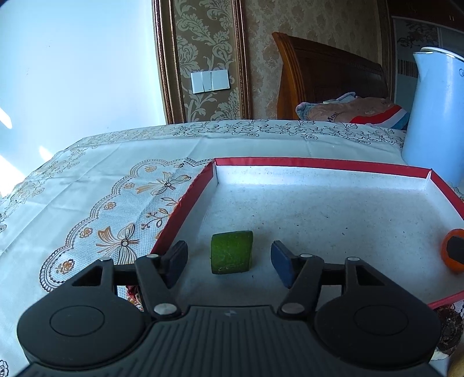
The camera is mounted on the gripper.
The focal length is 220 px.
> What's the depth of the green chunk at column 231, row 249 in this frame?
Roughly 14.6 centimeters.
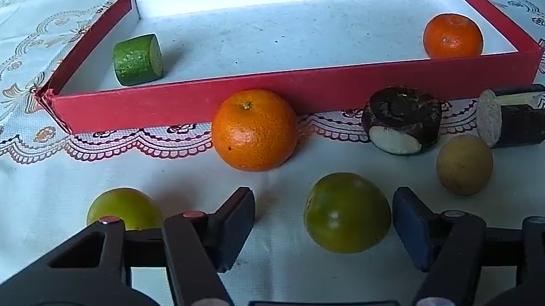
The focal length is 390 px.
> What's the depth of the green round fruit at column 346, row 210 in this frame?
Roughly 14.0 centimeters.
